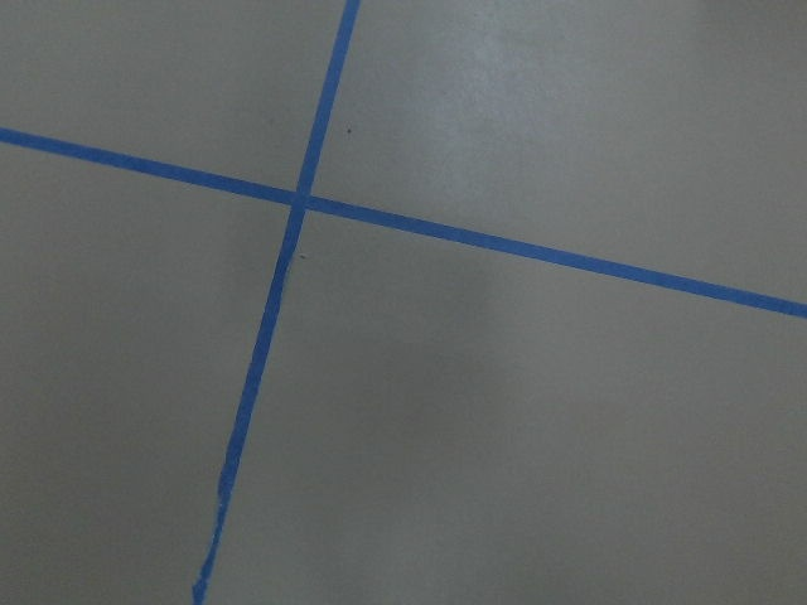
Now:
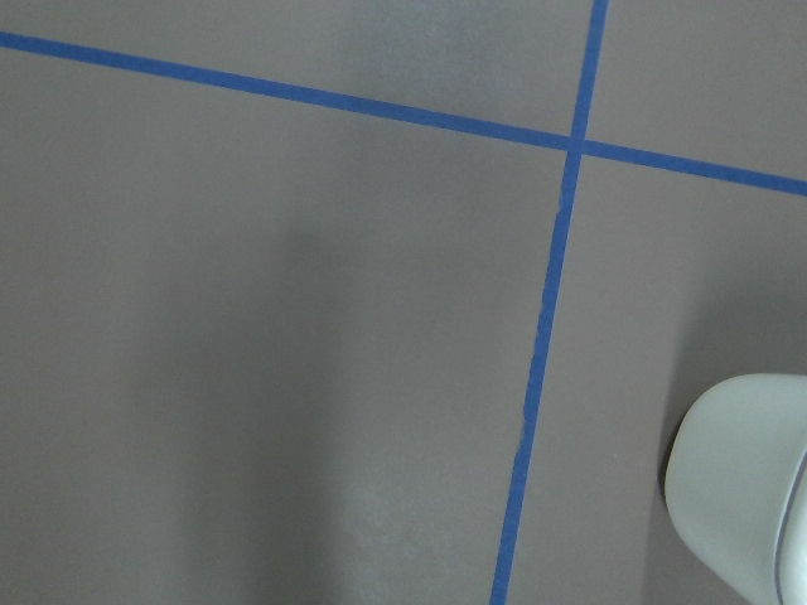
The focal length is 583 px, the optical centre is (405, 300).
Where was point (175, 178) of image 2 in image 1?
[494, 344]
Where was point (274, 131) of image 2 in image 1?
[585, 302]
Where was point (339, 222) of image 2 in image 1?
[648, 391]
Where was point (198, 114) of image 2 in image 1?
[515, 283]
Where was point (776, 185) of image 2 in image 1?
out of view
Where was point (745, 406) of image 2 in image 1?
out of view
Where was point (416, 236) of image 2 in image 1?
[720, 406]
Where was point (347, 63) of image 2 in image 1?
[650, 241]
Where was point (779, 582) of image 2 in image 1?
out of view
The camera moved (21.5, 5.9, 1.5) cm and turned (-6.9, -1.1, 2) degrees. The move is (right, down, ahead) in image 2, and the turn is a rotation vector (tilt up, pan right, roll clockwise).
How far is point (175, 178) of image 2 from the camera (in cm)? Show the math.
Same point in image 1: (494, 344)
Lens distortion: small
Corrected for the turn = (494, 344) rotated by (6.9, 1.1, -2) degrees = (506, 270)
Shift in x = 506 - 175 = 331 px
Pixels from centre = 506 - 405 = 101 px
Depth = (focal length · move right - pixels from centre · move ahead) / shift = (583 · 21.5 - 101 · 1.5) / 331 = (12534.5 - 151.5) / 331 = 12383 / 331 = 37.4 cm
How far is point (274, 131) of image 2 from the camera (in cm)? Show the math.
Same point in image 1: (585, 302)
Lens distortion: small
Corrected for the turn = (585, 302) rotated by (6.9, 1.1, -2) degrees = (597, 225)
Shift in x = 597 - 274 = 323 px
Pixels from centre = 597 - 405 = 192 px
Depth = (focal length · move right - pixels from centre · move ahead) / shift = (583 · 21.5 - 192 · 1.5) / 323 = (12534.5 - 288) / 323 = 12246.5 / 323 = 37.9 cm
